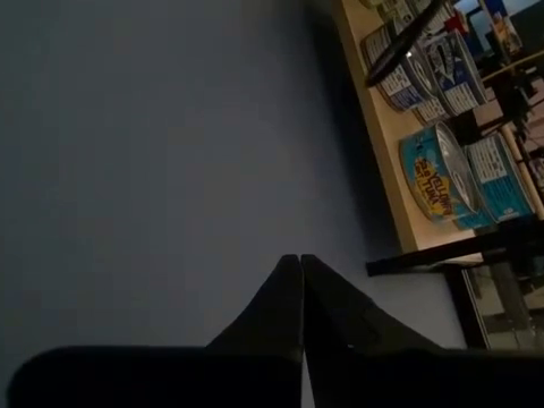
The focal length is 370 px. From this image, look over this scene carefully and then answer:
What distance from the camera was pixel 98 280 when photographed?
0.453 feet

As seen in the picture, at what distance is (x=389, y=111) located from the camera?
34.0 cm

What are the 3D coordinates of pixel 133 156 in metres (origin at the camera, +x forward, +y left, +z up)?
(0.169, 0.065, 0.022)

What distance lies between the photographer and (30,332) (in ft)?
0.381

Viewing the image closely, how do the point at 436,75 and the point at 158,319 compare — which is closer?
the point at 158,319

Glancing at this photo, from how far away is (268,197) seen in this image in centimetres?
23.5

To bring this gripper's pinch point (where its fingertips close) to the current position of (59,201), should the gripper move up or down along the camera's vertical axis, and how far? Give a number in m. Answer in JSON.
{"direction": "up", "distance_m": 0.020}

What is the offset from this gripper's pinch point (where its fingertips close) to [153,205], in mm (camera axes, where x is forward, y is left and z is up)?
(59, 62, 19)

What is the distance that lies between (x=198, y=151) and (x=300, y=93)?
15.0cm

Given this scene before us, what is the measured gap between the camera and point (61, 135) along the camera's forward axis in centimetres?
14.6

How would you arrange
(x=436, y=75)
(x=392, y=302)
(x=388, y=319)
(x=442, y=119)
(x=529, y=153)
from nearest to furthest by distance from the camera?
1. (x=388, y=319)
2. (x=392, y=302)
3. (x=436, y=75)
4. (x=442, y=119)
5. (x=529, y=153)

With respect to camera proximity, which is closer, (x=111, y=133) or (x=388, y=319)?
(x=388, y=319)

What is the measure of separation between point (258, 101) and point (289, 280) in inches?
8.03

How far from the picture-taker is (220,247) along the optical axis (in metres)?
0.191

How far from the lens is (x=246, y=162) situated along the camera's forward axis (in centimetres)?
23.1

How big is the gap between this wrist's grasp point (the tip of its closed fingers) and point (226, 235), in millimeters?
94

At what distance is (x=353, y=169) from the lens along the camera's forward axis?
13.65 inches

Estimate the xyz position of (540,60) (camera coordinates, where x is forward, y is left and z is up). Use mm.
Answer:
(2521, -1805, 967)

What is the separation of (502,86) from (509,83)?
48 mm

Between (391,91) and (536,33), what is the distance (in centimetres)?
297.5

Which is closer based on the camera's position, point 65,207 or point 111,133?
point 65,207

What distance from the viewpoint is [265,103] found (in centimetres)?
27.1

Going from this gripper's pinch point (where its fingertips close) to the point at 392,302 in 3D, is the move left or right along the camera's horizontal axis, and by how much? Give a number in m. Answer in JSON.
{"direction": "right", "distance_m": 0.096}

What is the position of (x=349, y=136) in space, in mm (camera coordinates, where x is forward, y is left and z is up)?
(368, -76, 67)

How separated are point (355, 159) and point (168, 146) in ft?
0.717

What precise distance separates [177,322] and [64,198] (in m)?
0.069

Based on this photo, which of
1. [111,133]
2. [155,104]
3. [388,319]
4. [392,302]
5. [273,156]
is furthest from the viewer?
[392,302]
